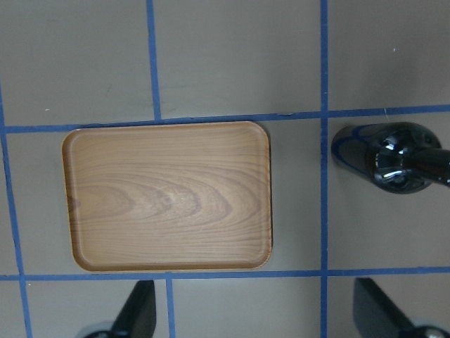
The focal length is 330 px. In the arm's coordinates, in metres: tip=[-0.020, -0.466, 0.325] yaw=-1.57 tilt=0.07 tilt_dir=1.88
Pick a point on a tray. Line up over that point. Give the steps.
Tray: pixel (164, 197)
Spot straight below the gripper: (249, 180)
Offset right in the image ≈ -0.129 m
Offset up in the image ≈ -0.027 m
Image right, in the arm's axes = (cos(yaw), sin(yaw)) = (cos(-1.57), sin(-1.57)) = (0.001, -1.000)
Image up, in the arm's axes = (-sin(yaw), cos(yaw)) = (1.000, 0.001)
Move = offset right · image right + offset up · image up = -0.129 · (0.001, -1.000) + (-0.027) · (1.000, 0.001) = (-0.027, 0.129) m
Target = tip + move = (-0.020, -0.466) + (-0.027, 0.129) = (-0.047, -0.337) m
Length of the move = √((-0.027)² + 0.129²) = 0.132 m
Lined up before the move (within 0.02 m)? 0.132 ≥ 0.02, so no
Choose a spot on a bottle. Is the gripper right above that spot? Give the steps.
Bottle: pixel (401, 156)
Spot straight below the gripper: (249, 180)
Offset right in the image ≈ 0.143 m
Offset up in the image ≈ 0.050 m
Image right, in the arm's axes = (cos(yaw), sin(yaw)) = (cos(-1.57), sin(-1.57)) = (0.001, -1.000)
Image up, in the arm's axes = (-sin(yaw), cos(yaw)) = (1.000, 0.001)
Move = offset right · image right + offset up · image up = 0.143 · (0.001, -1.000) + 0.050 · (1.000, 0.001) = (0.050, -0.143) m
Target = tip + move = (-0.020, -0.466) + (0.050, -0.143) = (0.030, -0.609) m
Length of the move = √(0.050² + (-0.143)²) = 0.151 m
Lined up (within 0.02 m)? 0.151 ≥ 0.02, so no
